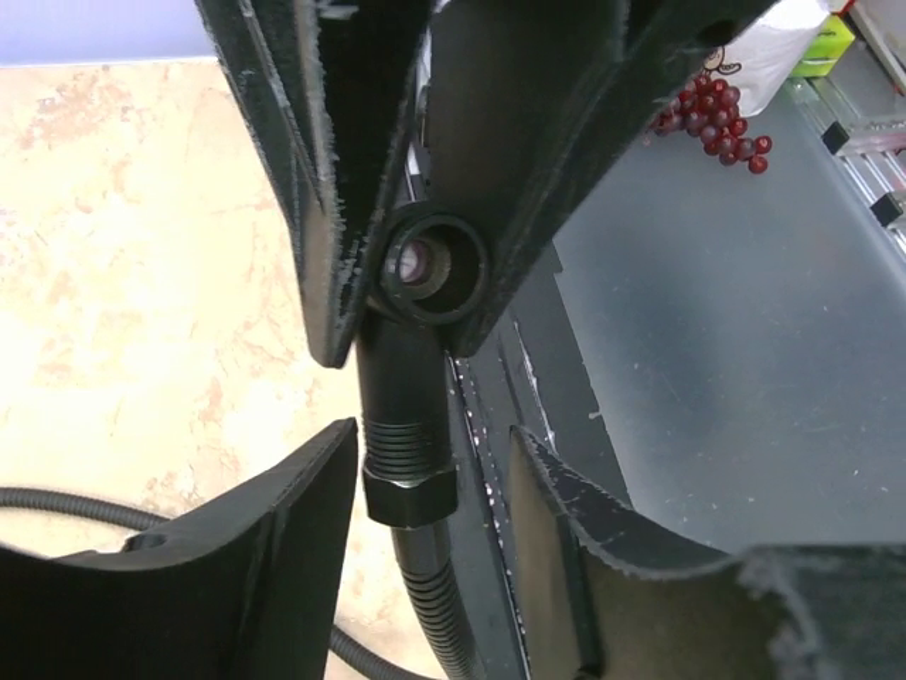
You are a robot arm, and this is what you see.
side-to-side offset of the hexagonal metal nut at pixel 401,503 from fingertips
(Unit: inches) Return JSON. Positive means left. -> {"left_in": 0.2}
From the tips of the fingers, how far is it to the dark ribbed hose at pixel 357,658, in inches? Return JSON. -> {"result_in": 11.4}
